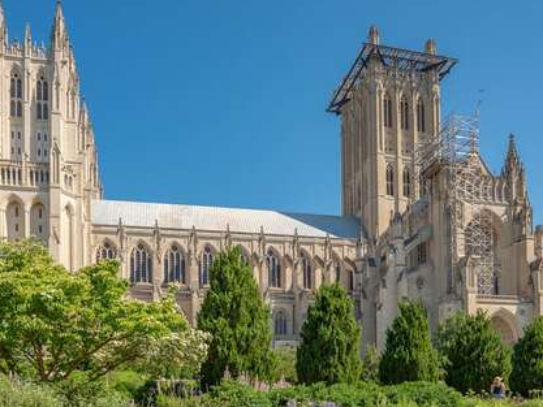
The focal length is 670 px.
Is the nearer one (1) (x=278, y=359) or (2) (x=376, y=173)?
(1) (x=278, y=359)

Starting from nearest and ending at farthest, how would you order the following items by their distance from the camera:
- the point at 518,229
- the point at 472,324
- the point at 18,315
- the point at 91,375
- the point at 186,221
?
the point at 18,315 < the point at 91,375 < the point at 472,324 < the point at 518,229 < the point at 186,221

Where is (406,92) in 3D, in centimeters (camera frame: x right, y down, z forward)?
(1452, -1187, 7323)

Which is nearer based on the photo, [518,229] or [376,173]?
[518,229]

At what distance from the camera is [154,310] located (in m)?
14.6

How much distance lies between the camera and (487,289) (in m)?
48.8

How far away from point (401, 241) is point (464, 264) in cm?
820

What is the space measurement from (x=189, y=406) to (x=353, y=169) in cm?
6292

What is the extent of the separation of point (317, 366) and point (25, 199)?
41.1m

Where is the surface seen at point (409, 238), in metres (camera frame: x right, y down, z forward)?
(11.44, 2.94, 56.17)

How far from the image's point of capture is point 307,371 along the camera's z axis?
65.2 ft

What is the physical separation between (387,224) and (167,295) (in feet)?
180

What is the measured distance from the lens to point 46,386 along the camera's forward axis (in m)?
11.6

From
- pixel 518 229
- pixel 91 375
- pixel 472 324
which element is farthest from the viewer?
pixel 518 229

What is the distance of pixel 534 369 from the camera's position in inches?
1023

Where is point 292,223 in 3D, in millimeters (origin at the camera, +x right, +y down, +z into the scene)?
(2154, 2049, 69914)

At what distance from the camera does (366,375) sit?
93.0 ft

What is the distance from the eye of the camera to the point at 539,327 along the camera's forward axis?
27123mm

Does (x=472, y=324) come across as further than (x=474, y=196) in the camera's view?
No

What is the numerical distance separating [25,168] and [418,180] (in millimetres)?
38112

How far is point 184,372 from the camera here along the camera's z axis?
18.8 metres

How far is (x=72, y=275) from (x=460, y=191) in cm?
4057

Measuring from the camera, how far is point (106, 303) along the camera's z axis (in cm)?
1359
